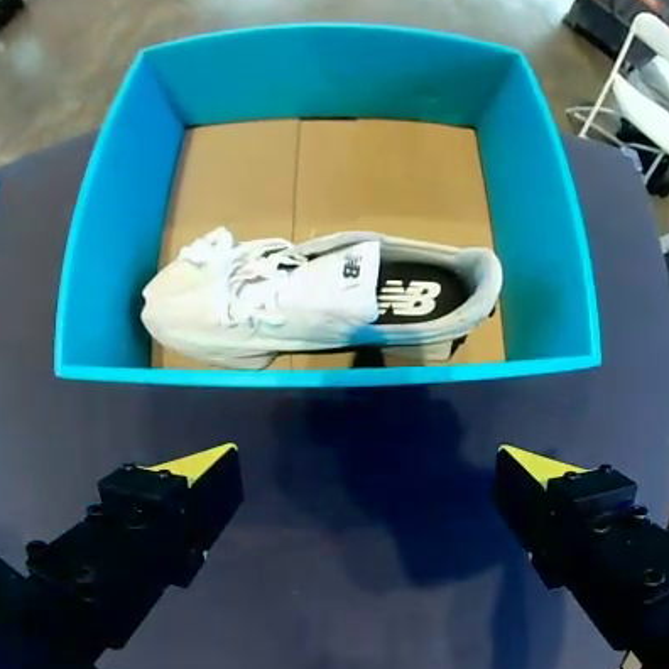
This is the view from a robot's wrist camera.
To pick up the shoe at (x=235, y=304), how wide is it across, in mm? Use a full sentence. The shoe at (x=235, y=304) is roughly 76 millimeters across.
